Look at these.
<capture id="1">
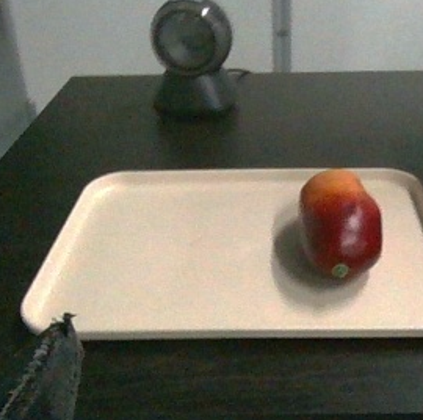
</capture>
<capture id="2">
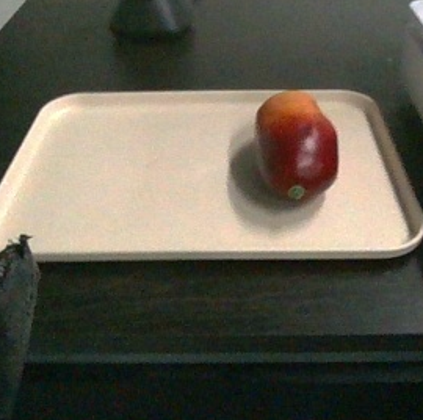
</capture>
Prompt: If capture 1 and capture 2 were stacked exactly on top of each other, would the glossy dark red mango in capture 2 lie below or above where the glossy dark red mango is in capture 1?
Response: Above

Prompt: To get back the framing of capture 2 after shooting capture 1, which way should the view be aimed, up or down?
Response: Down

